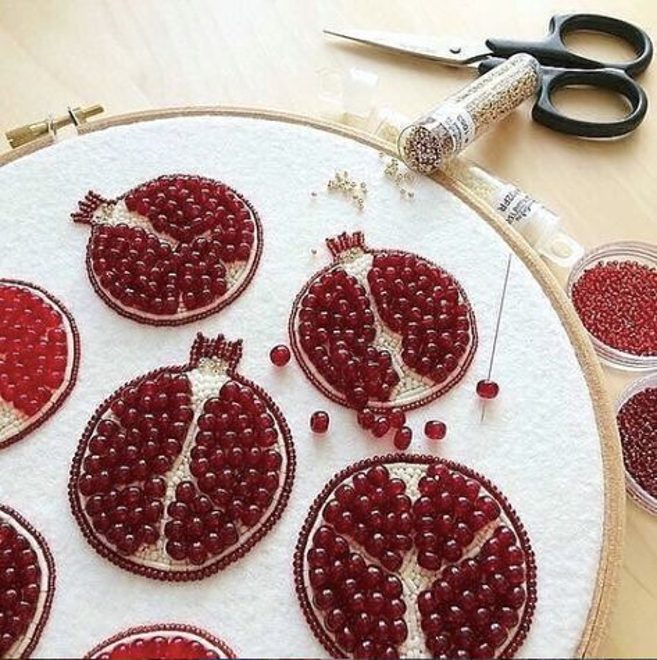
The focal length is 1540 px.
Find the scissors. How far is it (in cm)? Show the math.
Pixel: (549, 61)
Opposite edges: (324, 31), (638, 84)
Size in pixels = √((638 − 324)² + (84 − 31)²) = 318 px
True size ≈ 10.0 cm
Depth = focal length × true size / size in pixels = 1540 × 10.0 / 318 = 48.4 cm
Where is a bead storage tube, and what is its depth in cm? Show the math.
Pixel: (502, 200)
Opposite edges: (379, 111), (579, 256)
Size in pixels = √((579 − 379)² + (256 − 111)²) = 247 px
True size ≈ 7.2 cm
Depth = focal length × true size / size in pixels = 1540 × 7.2 / 247 = 44.9 cm
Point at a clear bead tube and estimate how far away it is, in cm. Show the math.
Pixel: (468, 114)
Opposite edges: (404, 161), (538, 63)
Size in pixels = √((538 − 404)² + (161 − 63)²) = 166 px
True size ≈ 4.9 cm
Depth = focal length × true size / size in pixels = 1540 × 4.9 / 166 = 45.5 cm
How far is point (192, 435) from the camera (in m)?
0.394
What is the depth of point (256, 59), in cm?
49.9
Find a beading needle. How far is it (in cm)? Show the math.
Pixel: (497, 328)
Opposite edges: (481, 421), (510, 253)
Size in pixels = √((510 − 481)² + (421 − 253)²) = 170 px
True size ≈ 4.6 cm
Depth = focal length × true size / size in pixels = 1540 × 4.6 / 170 = 41.7 cm
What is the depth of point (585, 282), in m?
0.441
